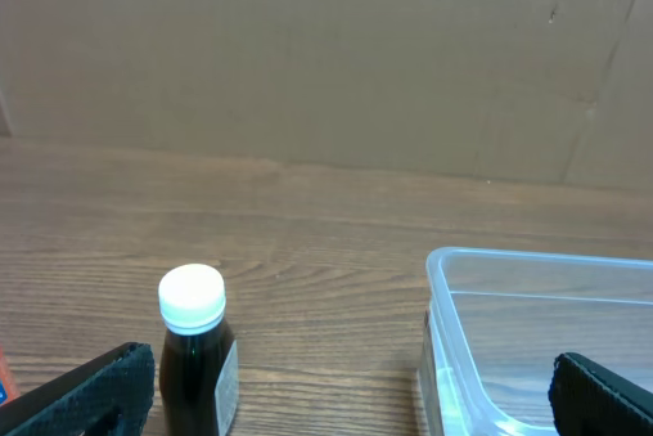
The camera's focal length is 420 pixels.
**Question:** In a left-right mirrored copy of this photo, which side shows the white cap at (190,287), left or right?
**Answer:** right

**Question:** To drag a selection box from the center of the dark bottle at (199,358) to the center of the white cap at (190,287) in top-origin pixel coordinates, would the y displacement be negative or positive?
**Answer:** negative

